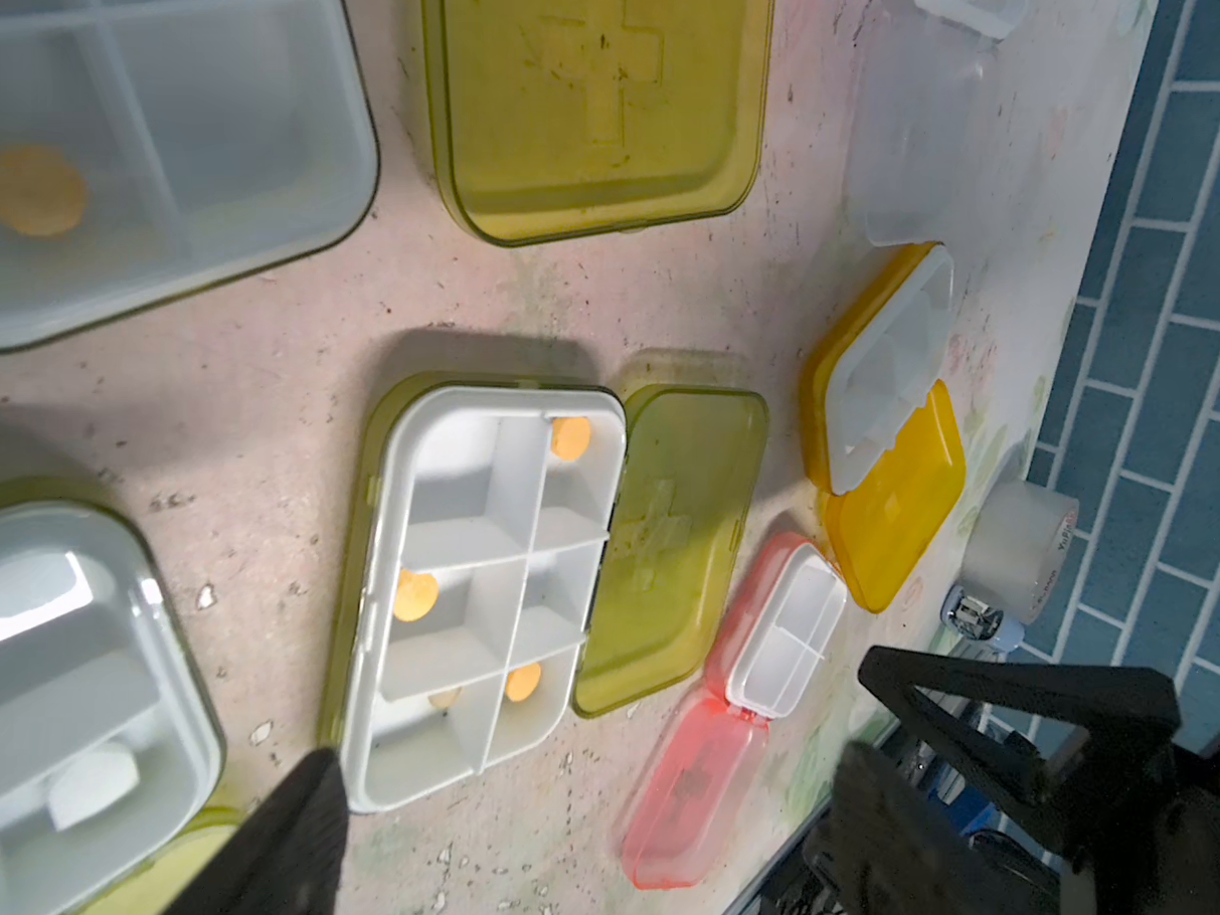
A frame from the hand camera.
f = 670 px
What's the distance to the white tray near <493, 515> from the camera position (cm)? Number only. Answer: 16.6
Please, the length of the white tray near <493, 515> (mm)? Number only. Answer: 94
